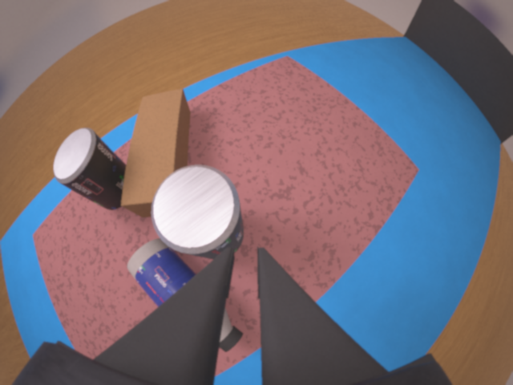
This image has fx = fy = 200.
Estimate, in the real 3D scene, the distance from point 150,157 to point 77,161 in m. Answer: 0.090 m
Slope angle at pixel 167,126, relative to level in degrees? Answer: 0°
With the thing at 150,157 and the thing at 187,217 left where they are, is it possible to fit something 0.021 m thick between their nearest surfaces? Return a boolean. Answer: false
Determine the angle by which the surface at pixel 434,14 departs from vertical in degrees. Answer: 0°
